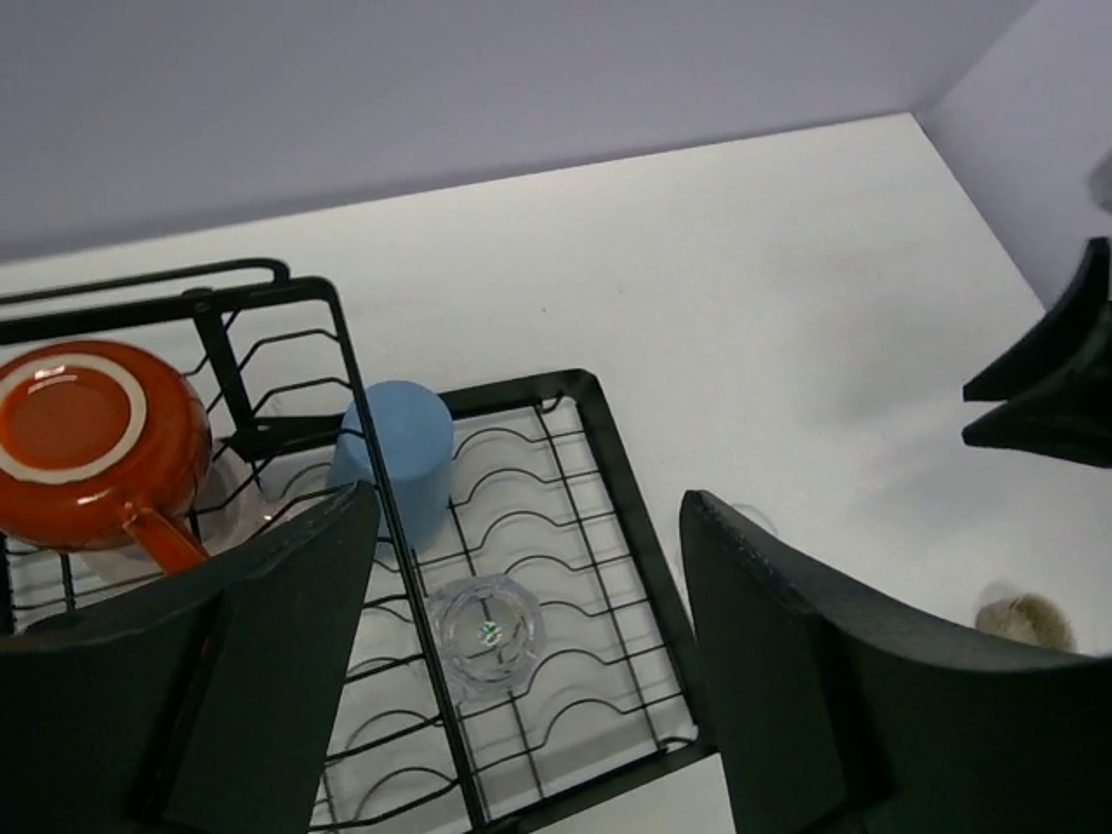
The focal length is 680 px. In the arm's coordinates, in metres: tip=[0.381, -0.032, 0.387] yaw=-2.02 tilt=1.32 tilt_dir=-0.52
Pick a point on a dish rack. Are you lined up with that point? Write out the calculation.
Dish rack: at (608, 716)
Where the gripper would land if it went straight down: (417, 658)
Error right in the picture ≈ 0.140 m
Error up in the picture ≈ -0.033 m
Picture right, in the arm's axes = (cos(yaw), sin(yaw)) = (cos(-2.02), sin(-2.02)) = (-0.434, -0.901)
Picture up, in the arm's axes = (-sin(yaw), cos(yaw)) = (0.901, -0.434)
Move = error right · picture right + error up · picture up = 0.140 · (-0.434, -0.901) + (-0.033) · (0.901, -0.434) = (-0.090, -0.112) m
Target = tip + move = (0.381, -0.032) + (-0.090, -0.112) = (0.291, -0.144) m
Length of the move = √((-0.090)² + (-0.112)²) = 0.144 m
Lined up (within 0.02 m)? 0.144 ≥ 0.02, so no
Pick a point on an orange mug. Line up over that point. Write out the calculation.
Orange mug: at (106, 438)
Where the gripper would land if it went straight down: (417, 658)
Error right in the picture ≈ -0.130 m
Error up in the picture ≈ 0.047 m
Picture right, in the arm's axes = (cos(yaw), sin(yaw)) = (cos(-2.02), sin(-2.02)) = (-0.434, -0.901)
Picture up, in the arm's axes = (-sin(yaw), cos(yaw)) = (0.901, -0.434)
Move = error right · picture right + error up · picture up = -0.130 · (-0.434, -0.901) + 0.047 · (0.901, -0.434) = (0.099, 0.097) m
Target = tip + move = (0.381, -0.032) + (0.099, 0.097) = (0.480, 0.065) m
Length of the move = √(0.099² + 0.097²) = 0.139 m
Lined up already (within 0.02 m)? 0.139 ≥ 0.02, so no
